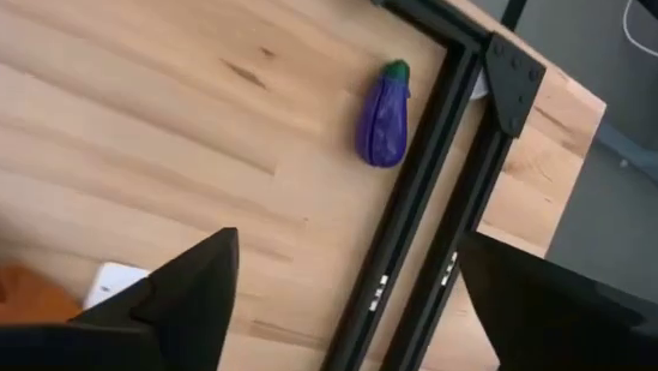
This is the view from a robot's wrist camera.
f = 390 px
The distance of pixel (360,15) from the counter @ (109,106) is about 0.179 m.
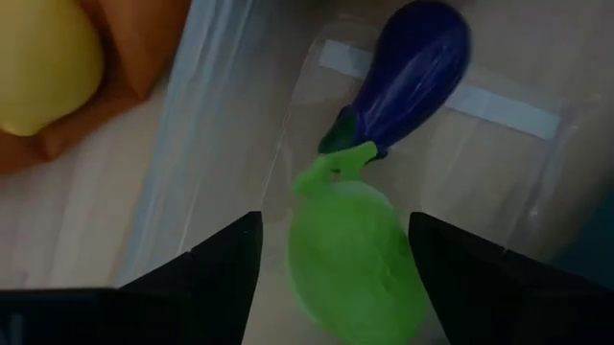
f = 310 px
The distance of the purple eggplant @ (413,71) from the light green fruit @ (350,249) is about 0.067 m.
